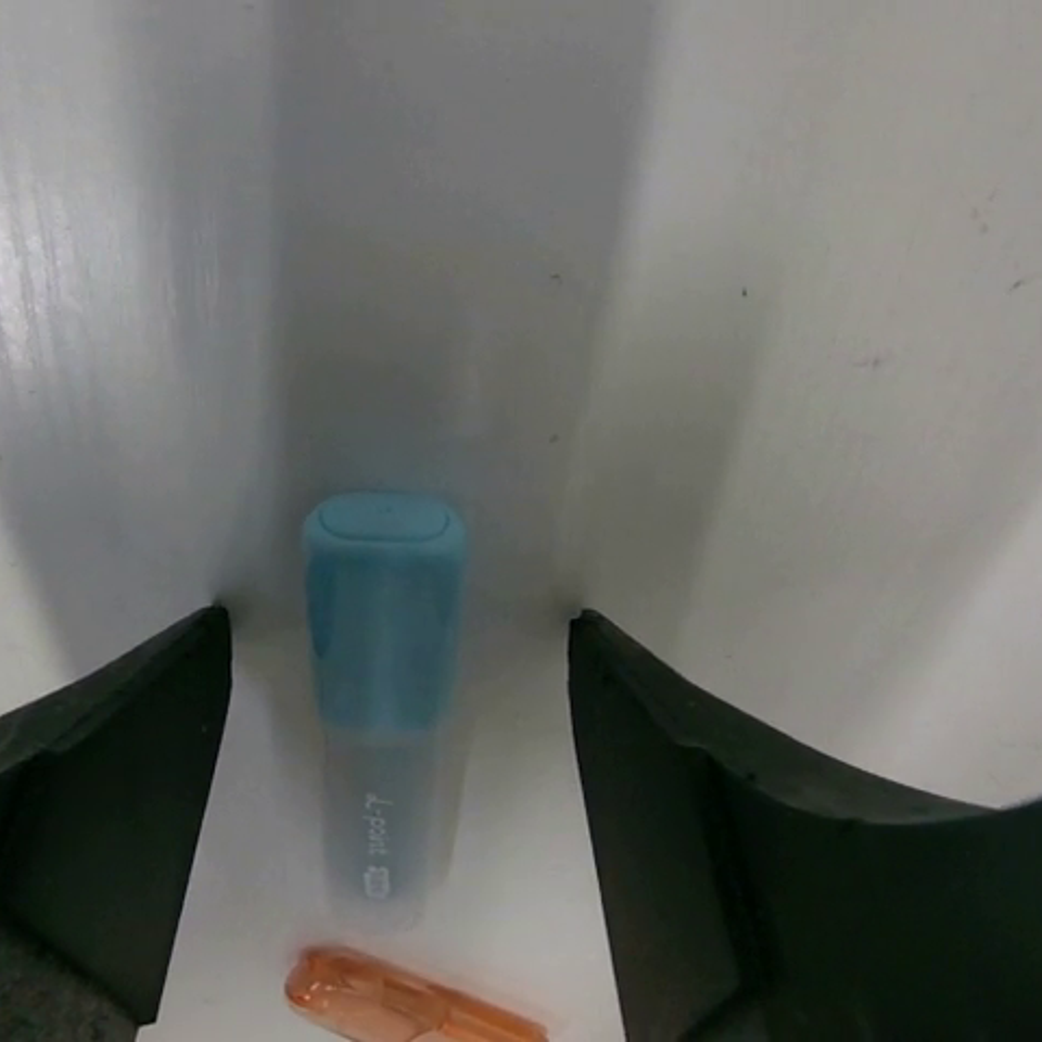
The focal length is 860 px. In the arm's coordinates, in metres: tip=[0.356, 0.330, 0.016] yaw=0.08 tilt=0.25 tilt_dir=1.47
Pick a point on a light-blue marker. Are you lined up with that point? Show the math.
Light-blue marker: pixel (385, 695)
Spot straight below the gripper: (395, 624)
Error right in the image ≈ -0.002 m
Error up in the image ≈ -0.002 m
Image right, in the arm's axes = (cos(yaw), sin(yaw)) = (cos(0.08), sin(0.08)) = (0.997, 0.080)
Image up, in the arm's axes = (-sin(yaw), cos(yaw)) = (-0.080, 0.997)
Move = error right × image right + error up × image up = -0.002 × (0.997, 0.080) + (-0.002) × (-0.080, 0.997) = (-0.002, -0.002) m
Target = tip + move = (0.356, 0.330) + (-0.002, -0.002) = (0.354, 0.328) m
Distance to move = √((-0.002)² + (-0.002)²) = 0.003 m
Lined up (within 0.02 m)? 0.003 < 0.02, so yes
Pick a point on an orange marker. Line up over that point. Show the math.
Orange marker: pixel (411, 999)
Spot straight below the gripper: (395, 624)
Error right in the image ≈ 0.001 m
Error up in the image ≈ -0.130 m
Image right, in the arm's axes = (cos(yaw), sin(yaw)) = (cos(0.08), sin(0.08)) = (0.997, 0.080)
Image up, in the arm's axes = (-sin(yaw), cos(yaw)) = (-0.080, 0.997)
Move = error right × image right + error up × image up = 0.001 × (0.997, 0.080) + (-0.130) × (-0.080, 0.997) = (0.011, -0.130) m
Target = tip + move = (0.356, 0.330) + (0.011, -0.130) = (0.367, 0.200) m
Distance to move = √(0.011² + (-0.130)²) = 0.130 m
Already lined up (within 0.02 m)? 0.130 ≥ 0.02, so no
